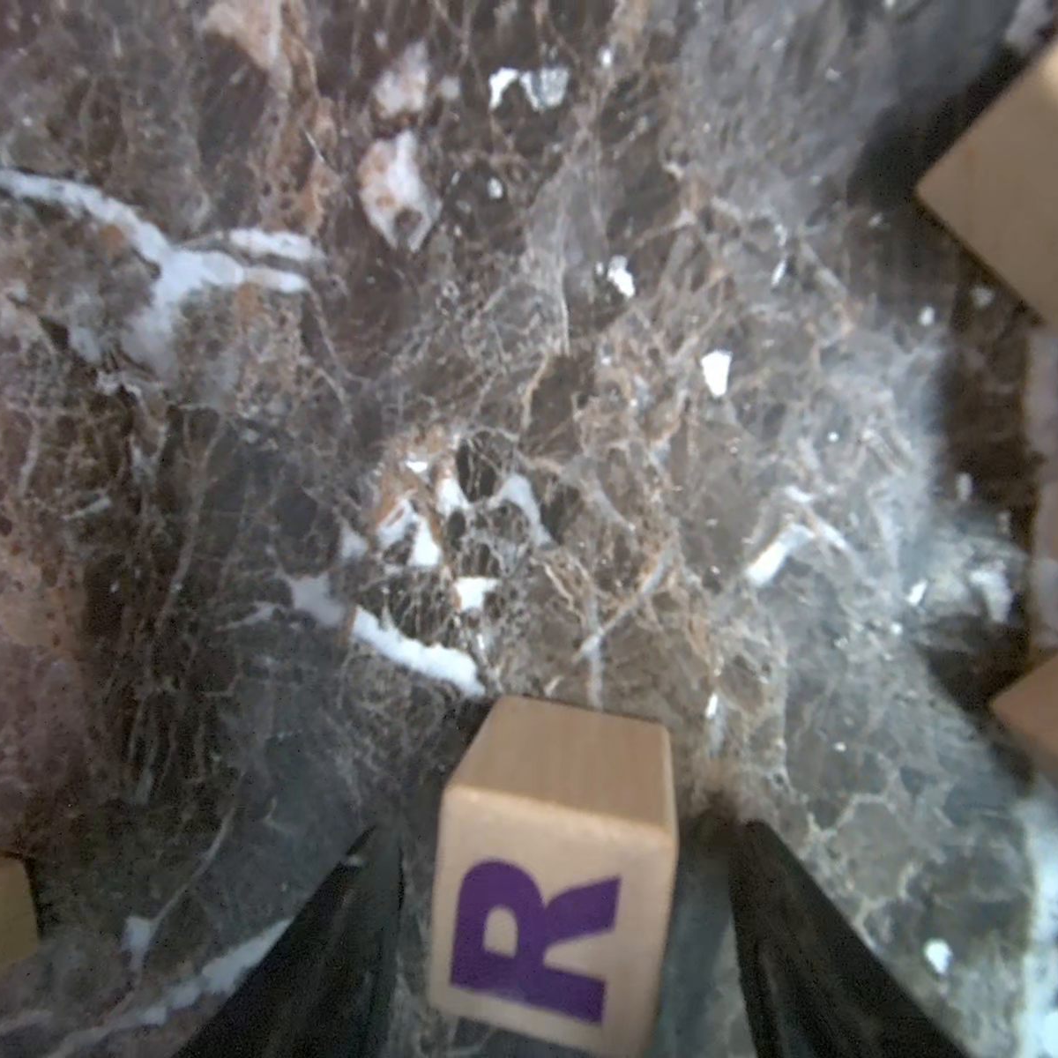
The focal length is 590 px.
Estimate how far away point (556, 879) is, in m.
0.072
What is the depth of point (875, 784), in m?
0.094
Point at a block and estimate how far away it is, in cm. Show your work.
Position in the image: (558, 821)
Endpoints: (436, 859), (672, 891)
Size in pixels = √((672 − 436)² + (891 − 859)²) = 238 px
Actual size ≈ 2.9 cm
Distance from the camera = focal length × actual size / size in pixels = 590 × 2.9 / 238 = 7.2 cm
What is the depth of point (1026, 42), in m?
0.081
